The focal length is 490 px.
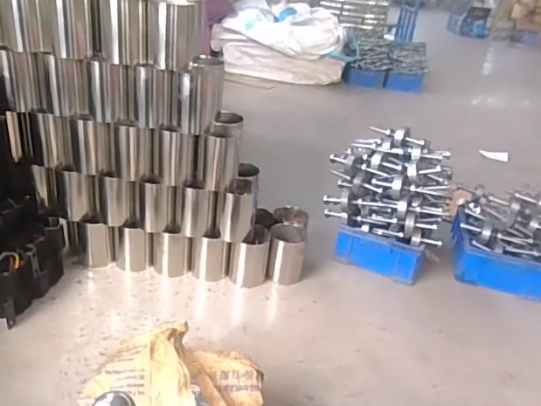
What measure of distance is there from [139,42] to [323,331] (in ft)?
2.98

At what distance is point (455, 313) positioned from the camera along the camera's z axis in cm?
153.1

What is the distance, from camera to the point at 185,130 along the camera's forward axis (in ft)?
4.37

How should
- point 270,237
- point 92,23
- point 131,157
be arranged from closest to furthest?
1. point 92,23
2. point 131,157
3. point 270,237

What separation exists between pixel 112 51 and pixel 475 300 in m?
1.31

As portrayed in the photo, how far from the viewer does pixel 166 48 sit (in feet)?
4.11

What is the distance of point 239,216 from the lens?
1.43m

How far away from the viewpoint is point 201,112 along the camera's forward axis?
51.64 inches

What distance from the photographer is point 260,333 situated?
4.309 feet

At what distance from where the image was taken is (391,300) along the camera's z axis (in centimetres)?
155.7

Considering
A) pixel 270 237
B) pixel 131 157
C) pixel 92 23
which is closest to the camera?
pixel 92 23

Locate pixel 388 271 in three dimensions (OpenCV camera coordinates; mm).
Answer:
(398, 230, 1657)

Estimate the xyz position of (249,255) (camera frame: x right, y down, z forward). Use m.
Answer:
(-0.064, 0.160, 1.493)

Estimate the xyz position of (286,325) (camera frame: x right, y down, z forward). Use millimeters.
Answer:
(44, 339, 1355)

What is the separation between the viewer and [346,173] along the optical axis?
1605 mm

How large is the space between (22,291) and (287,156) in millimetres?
1672

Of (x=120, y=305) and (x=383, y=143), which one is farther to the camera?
(x=383, y=143)

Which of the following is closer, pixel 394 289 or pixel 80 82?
pixel 80 82

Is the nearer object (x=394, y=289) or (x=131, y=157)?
(x=131, y=157)

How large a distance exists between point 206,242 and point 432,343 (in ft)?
2.35

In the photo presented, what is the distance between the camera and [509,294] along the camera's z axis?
159.5 cm

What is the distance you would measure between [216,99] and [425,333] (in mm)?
900

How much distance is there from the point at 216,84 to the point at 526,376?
1153 mm
